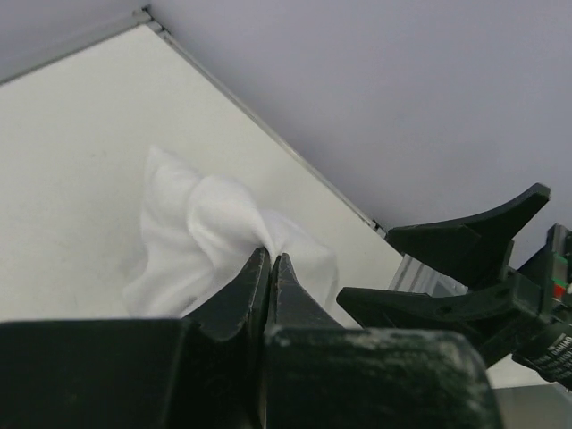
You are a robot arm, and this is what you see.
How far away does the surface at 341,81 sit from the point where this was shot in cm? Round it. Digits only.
60
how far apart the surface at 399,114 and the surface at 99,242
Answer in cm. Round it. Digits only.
51
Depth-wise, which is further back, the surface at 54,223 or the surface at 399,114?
surface at 399,114
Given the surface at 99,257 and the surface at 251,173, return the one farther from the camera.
surface at 251,173
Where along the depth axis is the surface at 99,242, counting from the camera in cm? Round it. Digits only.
50
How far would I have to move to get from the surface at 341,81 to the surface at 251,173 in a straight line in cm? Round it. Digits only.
23
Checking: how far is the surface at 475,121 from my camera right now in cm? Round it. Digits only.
52
